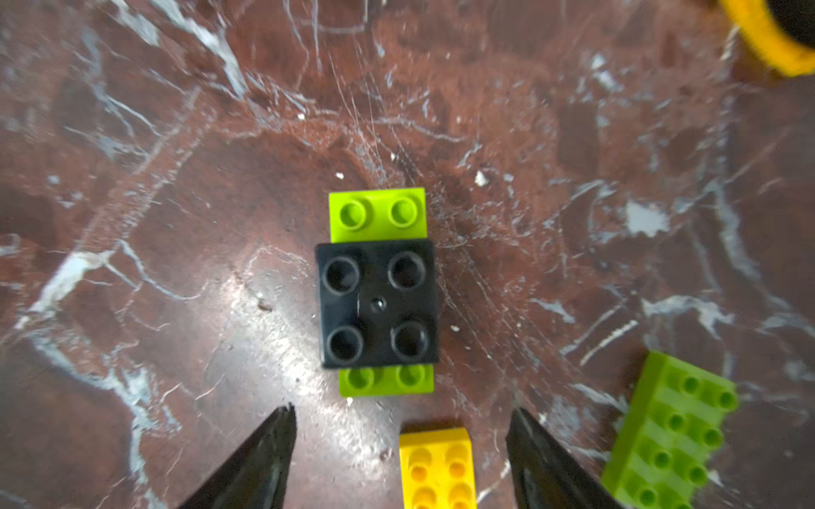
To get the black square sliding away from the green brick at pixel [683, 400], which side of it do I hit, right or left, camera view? Right.
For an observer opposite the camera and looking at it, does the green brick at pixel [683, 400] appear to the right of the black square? No.
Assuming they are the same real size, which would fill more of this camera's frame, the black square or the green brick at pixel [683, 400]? The black square.
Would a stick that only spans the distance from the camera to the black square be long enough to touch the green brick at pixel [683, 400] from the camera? No.
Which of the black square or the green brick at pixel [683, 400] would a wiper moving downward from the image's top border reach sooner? The black square.
